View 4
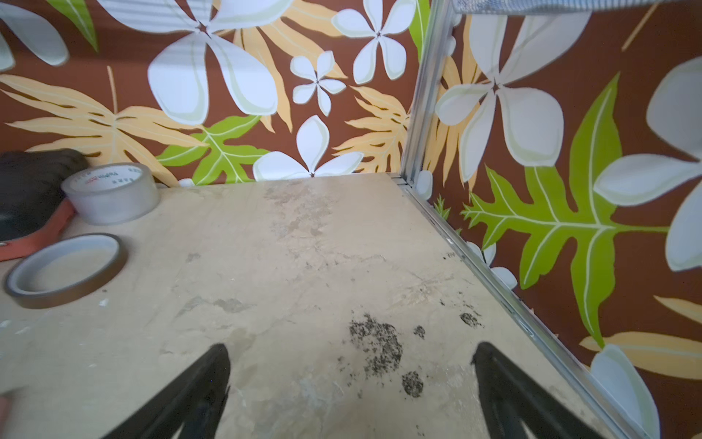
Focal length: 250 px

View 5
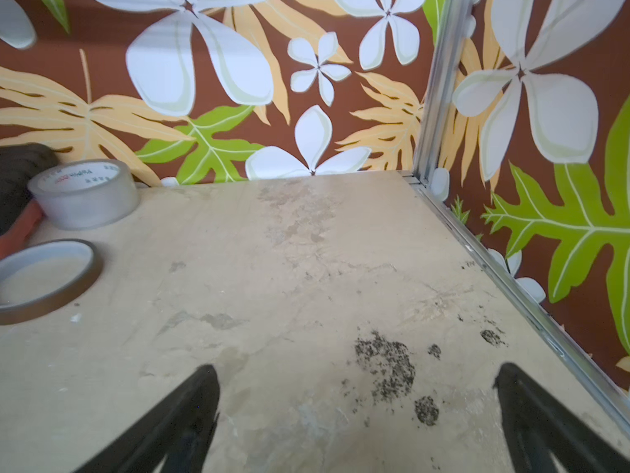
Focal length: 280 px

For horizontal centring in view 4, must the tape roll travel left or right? right
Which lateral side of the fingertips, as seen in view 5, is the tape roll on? left
